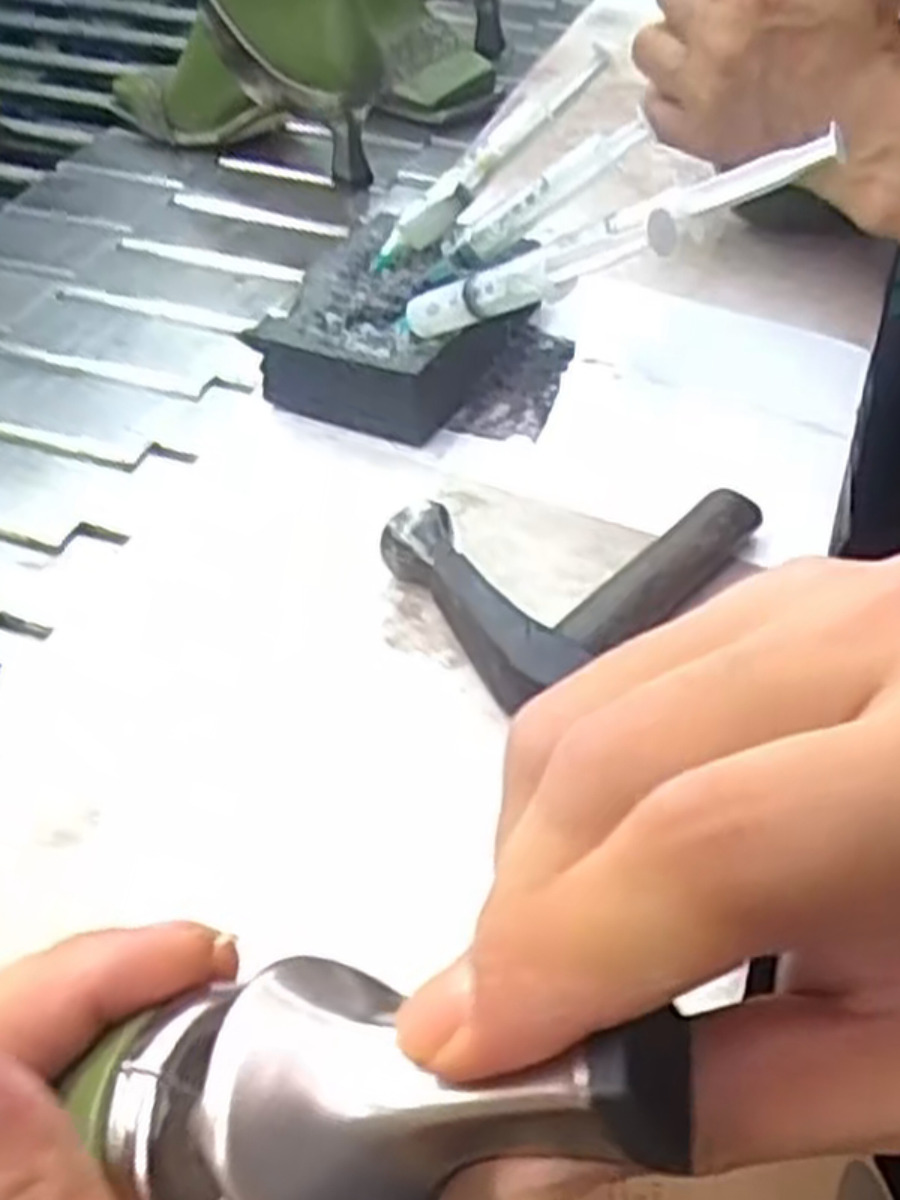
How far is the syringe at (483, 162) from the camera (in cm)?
50.6
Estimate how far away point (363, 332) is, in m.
0.482
